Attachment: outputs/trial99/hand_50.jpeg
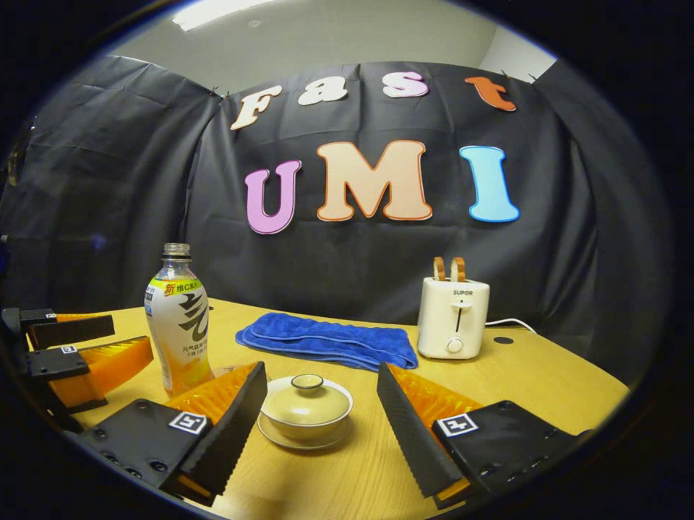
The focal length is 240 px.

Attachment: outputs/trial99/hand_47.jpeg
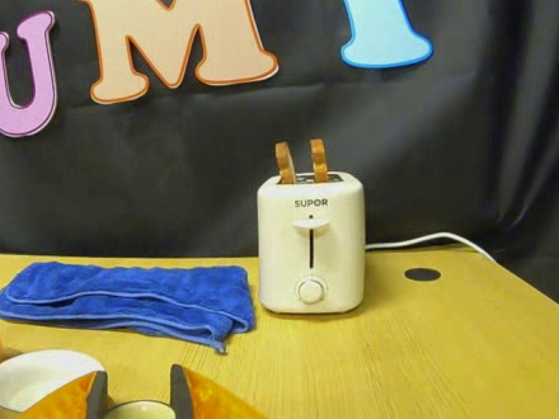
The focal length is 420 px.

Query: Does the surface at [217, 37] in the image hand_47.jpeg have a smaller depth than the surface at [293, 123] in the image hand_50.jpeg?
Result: yes
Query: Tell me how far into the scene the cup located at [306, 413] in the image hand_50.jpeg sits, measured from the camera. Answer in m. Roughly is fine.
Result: around 0.15 m
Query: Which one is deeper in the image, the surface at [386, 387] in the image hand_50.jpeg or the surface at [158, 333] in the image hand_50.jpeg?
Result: the surface at [158, 333] in the image hand_50.jpeg
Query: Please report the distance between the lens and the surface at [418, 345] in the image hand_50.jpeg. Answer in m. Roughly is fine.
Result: around 0.41 m
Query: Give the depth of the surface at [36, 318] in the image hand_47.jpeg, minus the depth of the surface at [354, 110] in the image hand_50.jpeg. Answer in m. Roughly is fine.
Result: -0.38 m
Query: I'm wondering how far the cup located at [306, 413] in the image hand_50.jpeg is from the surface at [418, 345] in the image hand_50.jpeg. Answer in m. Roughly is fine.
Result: around 0.32 m
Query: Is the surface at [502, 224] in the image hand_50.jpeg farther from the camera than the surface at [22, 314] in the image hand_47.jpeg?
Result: yes
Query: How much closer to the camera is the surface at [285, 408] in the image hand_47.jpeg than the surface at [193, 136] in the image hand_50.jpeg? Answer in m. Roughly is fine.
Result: 0.67 m
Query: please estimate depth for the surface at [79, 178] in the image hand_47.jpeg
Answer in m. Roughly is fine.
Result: around 0.79 m
